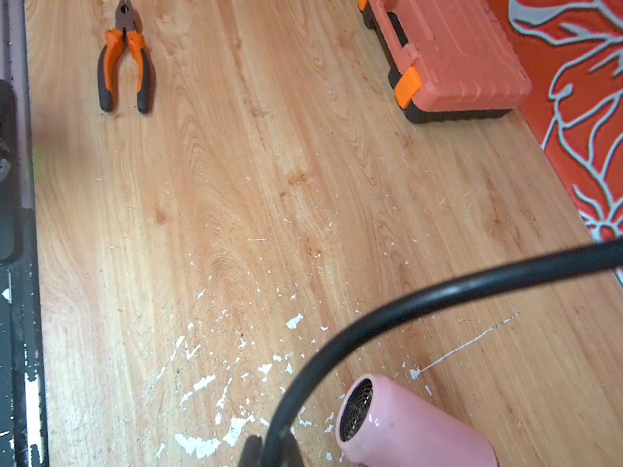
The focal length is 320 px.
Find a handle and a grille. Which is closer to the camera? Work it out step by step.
Handle: pixel (133, 38), depth: about 39.0 cm
Grille: pixel (354, 412), depth: about 28.3 cm
Depths: 28.3 < 39.0
Closer: grille
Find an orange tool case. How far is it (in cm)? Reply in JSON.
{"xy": [456, 76], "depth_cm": 43.4}
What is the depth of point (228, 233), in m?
0.351
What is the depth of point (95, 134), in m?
0.357
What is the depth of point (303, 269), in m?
0.355
